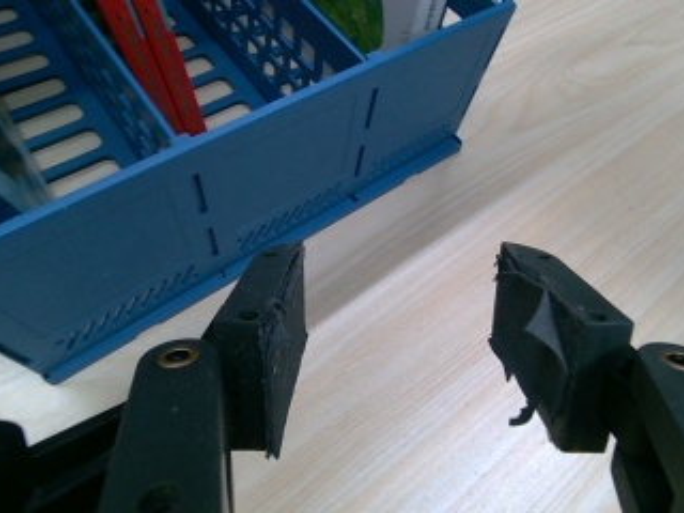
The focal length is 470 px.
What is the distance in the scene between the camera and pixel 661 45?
0.369 m

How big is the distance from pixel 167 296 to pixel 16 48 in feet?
0.654

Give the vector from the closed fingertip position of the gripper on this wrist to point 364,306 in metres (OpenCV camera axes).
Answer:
(-0.003, 0.018, 0.121)

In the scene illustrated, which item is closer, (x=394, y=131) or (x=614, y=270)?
(x=394, y=131)

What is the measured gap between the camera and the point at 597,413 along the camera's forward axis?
76 millimetres

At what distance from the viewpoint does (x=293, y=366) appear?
9.5 centimetres

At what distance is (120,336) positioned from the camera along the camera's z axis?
209 mm

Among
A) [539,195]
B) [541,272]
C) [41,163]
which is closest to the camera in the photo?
[541,272]

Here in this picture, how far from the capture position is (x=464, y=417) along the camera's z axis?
0.213 metres

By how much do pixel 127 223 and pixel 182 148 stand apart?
33 millimetres

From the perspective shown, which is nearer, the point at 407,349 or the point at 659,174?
the point at 407,349

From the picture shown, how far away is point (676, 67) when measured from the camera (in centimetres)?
35.8

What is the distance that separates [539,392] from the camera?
0.085m

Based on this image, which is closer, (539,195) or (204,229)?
(204,229)

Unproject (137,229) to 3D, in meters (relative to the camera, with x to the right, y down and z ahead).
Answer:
(-0.071, -0.009, 0.165)

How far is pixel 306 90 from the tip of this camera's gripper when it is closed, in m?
0.091

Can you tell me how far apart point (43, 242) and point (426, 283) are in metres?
0.169

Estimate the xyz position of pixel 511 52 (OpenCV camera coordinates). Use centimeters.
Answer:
(12.8, -15.4, 34.2)

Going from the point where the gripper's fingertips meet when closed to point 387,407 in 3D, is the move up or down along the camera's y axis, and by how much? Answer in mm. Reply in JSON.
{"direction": "down", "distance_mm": 62}

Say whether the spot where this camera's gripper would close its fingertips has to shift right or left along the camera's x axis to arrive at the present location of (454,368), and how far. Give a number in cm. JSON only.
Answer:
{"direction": "right", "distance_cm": 4.0}

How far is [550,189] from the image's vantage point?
28.4 cm

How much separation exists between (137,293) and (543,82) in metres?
0.304

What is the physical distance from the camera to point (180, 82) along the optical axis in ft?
0.748

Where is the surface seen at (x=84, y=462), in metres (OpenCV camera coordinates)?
(-0.036, 0.029, 0.065)

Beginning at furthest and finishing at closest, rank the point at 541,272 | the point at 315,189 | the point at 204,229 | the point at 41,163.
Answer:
1. the point at 41,163
2. the point at 315,189
3. the point at 204,229
4. the point at 541,272

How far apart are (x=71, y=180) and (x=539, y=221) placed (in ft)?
0.858

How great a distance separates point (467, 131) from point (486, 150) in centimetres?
1.9
